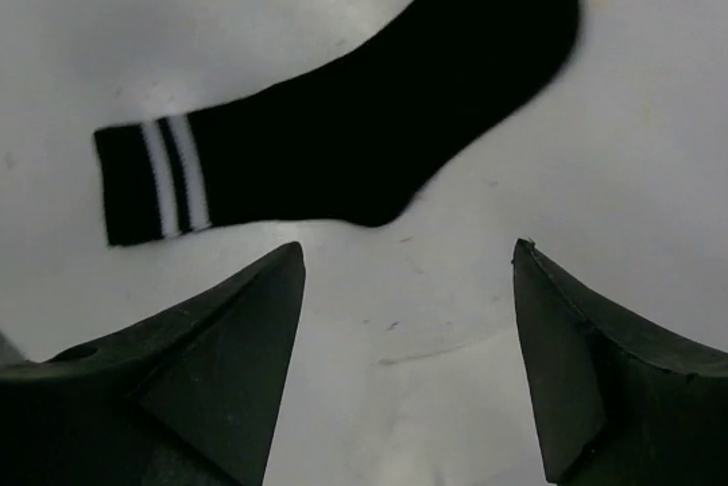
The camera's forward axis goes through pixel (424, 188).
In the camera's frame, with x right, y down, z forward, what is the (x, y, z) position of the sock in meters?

[-0.050, -0.029, 0.315]

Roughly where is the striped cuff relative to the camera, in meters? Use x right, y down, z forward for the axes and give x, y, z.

[-0.168, 0.006, 0.327]

